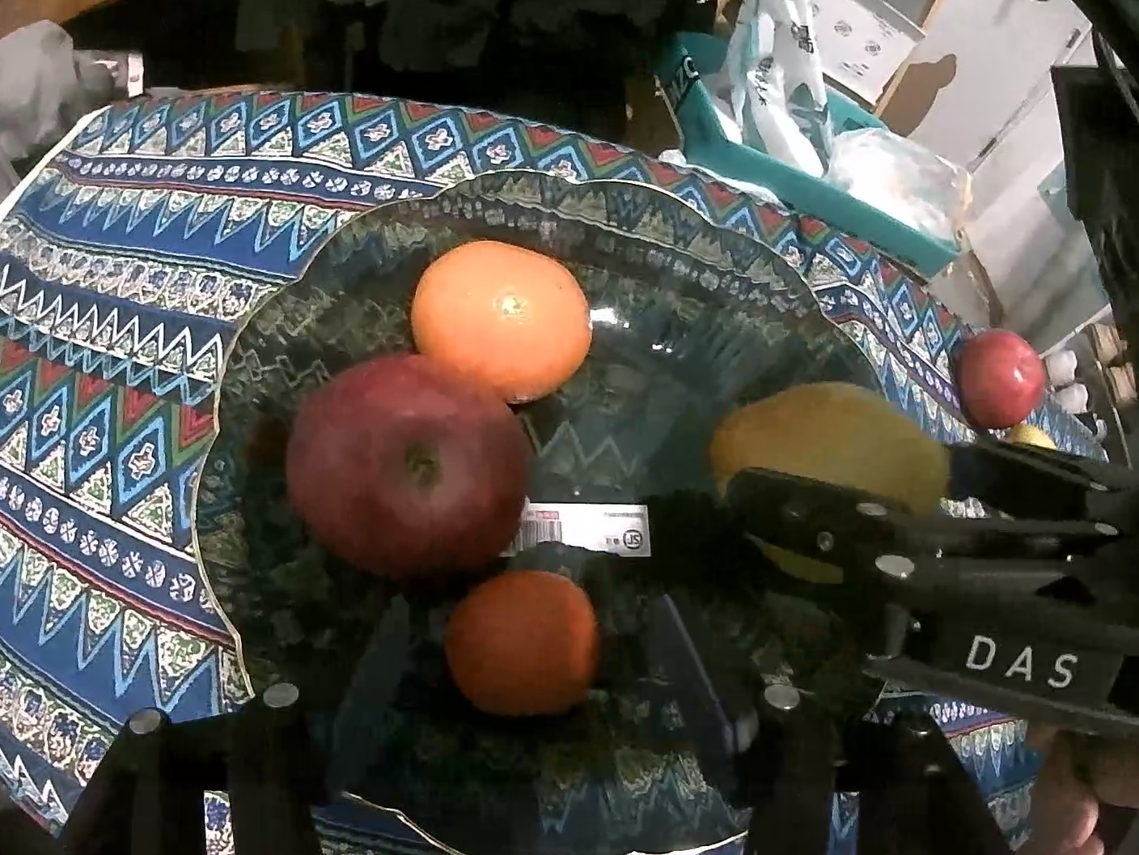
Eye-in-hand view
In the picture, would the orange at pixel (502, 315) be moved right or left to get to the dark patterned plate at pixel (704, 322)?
right
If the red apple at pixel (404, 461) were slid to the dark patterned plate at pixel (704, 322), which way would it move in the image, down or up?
up
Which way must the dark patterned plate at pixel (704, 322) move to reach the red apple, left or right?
left
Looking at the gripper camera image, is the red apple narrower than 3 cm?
no
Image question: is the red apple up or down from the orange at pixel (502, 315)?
down
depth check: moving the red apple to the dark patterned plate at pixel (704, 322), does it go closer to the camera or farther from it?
farther
